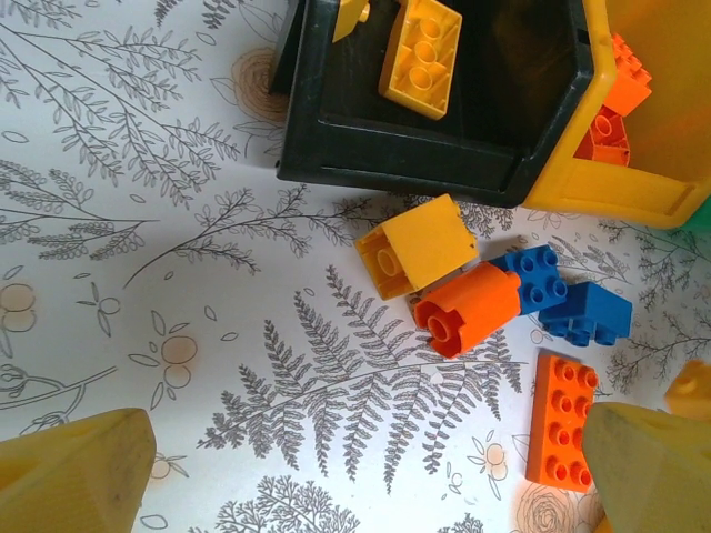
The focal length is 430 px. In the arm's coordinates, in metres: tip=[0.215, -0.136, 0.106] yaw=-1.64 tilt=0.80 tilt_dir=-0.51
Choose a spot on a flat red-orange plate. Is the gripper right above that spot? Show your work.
Flat red-orange plate: pixel (561, 422)
Spot straight below the gripper: (275, 404)
Offset right in the image ≈ 0.145 m
Offset up in the image ≈ -0.013 m
Image right, in the arm's axes = (cos(yaw), sin(yaw)) = (cos(-1.64), sin(-1.64)) = (-0.069, -0.998)
Image up, in the arm's axes = (-sin(yaw), cos(yaw)) = (0.998, -0.069)
Move = offset right · image right + offset up · image up = 0.145 · (-0.069, -0.998) + (-0.013) · (0.998, -0.069) = (-0.023, -0.144) m
Goal = tip + move = (0.215, -0.136) + (-0.023, -0.144) = (0.192, -0.280) m
Length of the move = √((-0.023)² + (-0.144)²) = 0.146 m
Lined up (within 0.02 m)? 0.146 ≥ 0.02, so no
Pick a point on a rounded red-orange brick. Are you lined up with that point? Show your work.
Rounded red-orange brick: pixel (472, 312)
Spot straight below the gripper: (275, 404)
Offset right in the image ≈ 0.078 m
Offset up in the image ≈ 0.036 m
Image right, in the arm's axes = (cos(yaw), sin(yaw)) = (cos(-1.64), sin(-1.64)) = (-0.069, -0.998)
Image up, in the arm's axes = (-sin(yaw), cos(yaw)) = (0.998, -0.069)
Move = offset right · image right + offset up · image up = 0.078 · (-0.069, -0.998) + 0.036 · (0.998, -0.069) = (0.031, -0.080) m
Goal = tip + move = (0.215, -0.136) + (0.031, -0.080) = (0.246, -0.216) m
Length of the move = √(0.031² + (-0.080)²) = 0.086 m
Lined up (within 0.02 m)? 0.086 ≥ 0.02, so no
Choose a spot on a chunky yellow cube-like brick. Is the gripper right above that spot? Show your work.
Chunky yellow cube-like brick: pixel (417, 248)
Spot straight below the gripper: (275, 404)
Offset right in the image ≈ 0.051 m
Offset up in the image ≈ 0.063 m
Image right, in the arm's axes = (cos(yaw), sin(yaw)) = (cos(-1.64), sin(-1.64)) = (-0.069, -0.998)
Image up, in the arm's axes = (-sin(yaw), cos(yaw)) = (0.998, -0.069)
Move = offset right · image right + offset up · image up = 0.051 · (-0.069, -0.998) + 0.063 · (0.998, -0.069) = (0.059, -0.055) m
Goal = tip + move = (0.215, -0.136) + (0.059, -0.055) = (0.274, -0.191) m
Length of the move = √(0.059² + (-0.055)²) = 0.081 m
Lined up (within 0.02 m)? 0.081 ≥ 0.02, so no
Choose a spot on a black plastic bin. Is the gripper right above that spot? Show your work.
Black plastic bin: pixel (411, 171)
Spot straight below the gripper: (275, 404)
Offset right in the image ≈ 0.048 m
Offset up in the image ≈ 0.096 m
Image right, in the arm's axes = (cos(yaw), sin(yaw)) = (cos(-1.64), sin(-1.64)) = (-0.069, -0.998)
Image up, in the arm's axes = (-sin(yaw), cos(yaw)) = (0.998, -0.069)
Move = offset right · image right + offset up · image up = 0.048 · (-0.069, -0.998) + 0.096 · (0.998, -0.069) = (0.092, -0.055) m
Goal = tip + move = (0.215, -0.136) + (0.092, -0.055) = (0.307, -0.191) m
Length of the move = √(0.092² + (-0.055)²) = 0.107 m
Lined up (within 0.02 m)? 0.107 ≥ 0.02, so no
